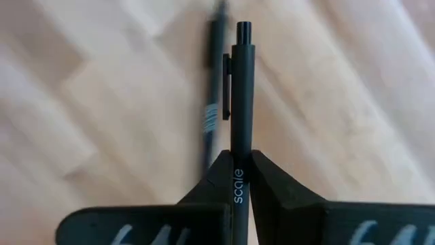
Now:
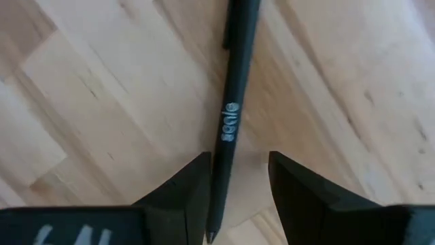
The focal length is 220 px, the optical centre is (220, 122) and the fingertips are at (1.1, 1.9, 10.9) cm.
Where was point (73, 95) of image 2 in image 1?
[100, 106]
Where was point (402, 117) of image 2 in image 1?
[333, 109]
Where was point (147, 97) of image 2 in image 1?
[152, 105]
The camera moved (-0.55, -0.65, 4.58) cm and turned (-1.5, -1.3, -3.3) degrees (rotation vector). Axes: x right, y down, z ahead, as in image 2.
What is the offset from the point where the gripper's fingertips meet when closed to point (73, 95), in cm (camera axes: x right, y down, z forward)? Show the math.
Match in image 1: (100, 106)
Lens distortion: small
With the camera's turn undone = (100, 106) rotated by (1.5, 1.3, 3.3) degrees = (107, 94)
Disparity in x = 107 − 73 = 34 px
Pixels from centre = 107 − 220 = -113 px
Depth = (focal length × move right − pixels from centre × move ahead) / disparity = (220 × (-0.55) − (-113) × 4.58) / 34 = (-121 − (-517.54)) / 34 = 396.54 / 34 = 11.7 cm
Right of the camera = (x − centre x) × depth / focal length = (73 − 220) × 11.7 / 220 = -7.8 cm
Down from the camera = (y − centre y) × depth / focal length = (95 − 122) × 11.7 / 220 = -1.4 cm
From the fingertips = (right, down, depth) − fingertips = (-7.8, -1.4, 11.7) − (1.1, 1.9, 10.9) = (-8.9, -3.3, 0.8) cm
Between the fingers? no
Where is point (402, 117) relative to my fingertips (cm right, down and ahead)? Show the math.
Match in image 1: (333, 109)
Lens distortion: small
With the camera's turn undone = (333, 109) rotated by (1.5, 1.3, 3.3) degrees = (340, 110)
Disparity in x = 340 − 402 = -62 px
Pixels from centre = 340 − 220 = 120 px
Depth = (focal length × move right − pixels from centre × move ahead) / disparity = (220 × (-0.55) − 120 × 4.58) / (-62) = (-121 − 549.6) / (-62) = -670.6 / (-62) = 10.8 cm
Right of the camera = (x − centre x) × depth / focal length = (402 − 220) × 10.8 / 220 = 8.9 cm
Down from the camera = (y − centre y) × depth / focal length = (117 − 122) × 10.8 / 220 = -0.2 cm
From the fingertips = (right, down, depth) − fingertips = (8.9, -0.2, 10.8) − (1.1, 1.9, 10.9) = (7.8, -2.1, -0.1) cm
Between the fingers? no
